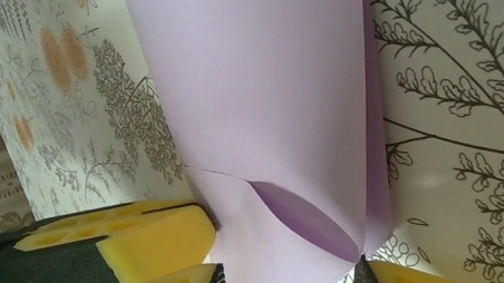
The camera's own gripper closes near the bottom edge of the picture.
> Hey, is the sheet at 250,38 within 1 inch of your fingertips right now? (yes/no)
no
